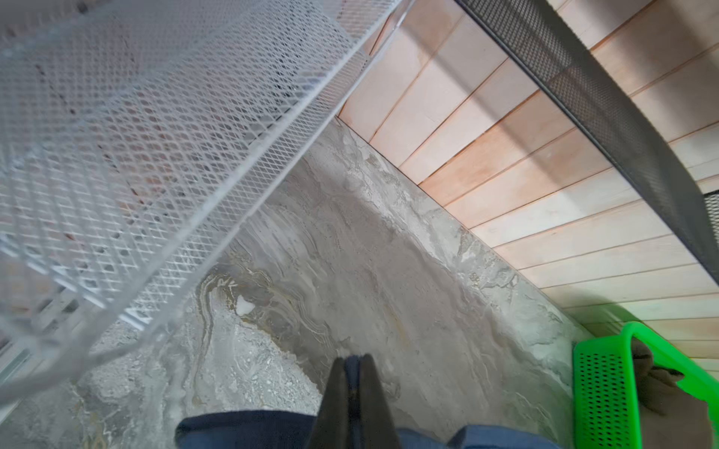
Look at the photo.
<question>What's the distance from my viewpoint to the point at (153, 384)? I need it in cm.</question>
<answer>24.0</answer>
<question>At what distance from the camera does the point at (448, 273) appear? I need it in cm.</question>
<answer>42.3</answer>
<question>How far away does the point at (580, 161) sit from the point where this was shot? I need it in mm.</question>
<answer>329</answer>
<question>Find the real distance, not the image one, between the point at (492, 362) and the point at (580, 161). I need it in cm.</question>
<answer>30.4</answer>
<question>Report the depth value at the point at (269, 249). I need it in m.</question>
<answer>0.317</answer>
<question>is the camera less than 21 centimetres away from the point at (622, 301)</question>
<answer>No</answer>
